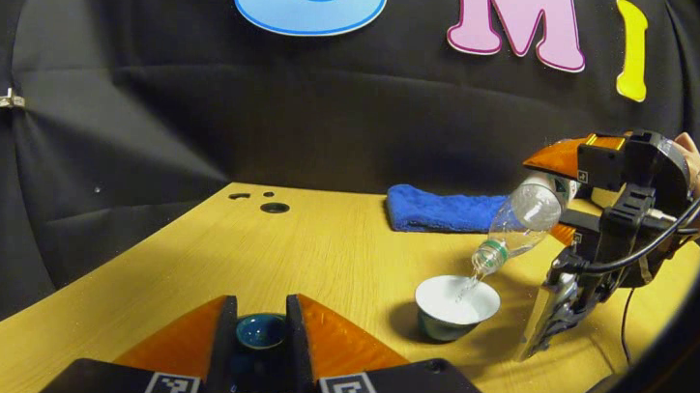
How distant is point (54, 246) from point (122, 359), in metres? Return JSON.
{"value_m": 0.652}
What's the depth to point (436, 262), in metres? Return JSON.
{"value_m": 0.426}
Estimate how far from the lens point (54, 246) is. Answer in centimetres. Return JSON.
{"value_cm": 43.0}
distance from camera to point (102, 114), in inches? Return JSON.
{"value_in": 18.7}
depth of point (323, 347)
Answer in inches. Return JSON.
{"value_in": 4.1}
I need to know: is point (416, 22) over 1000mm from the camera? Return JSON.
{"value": false}
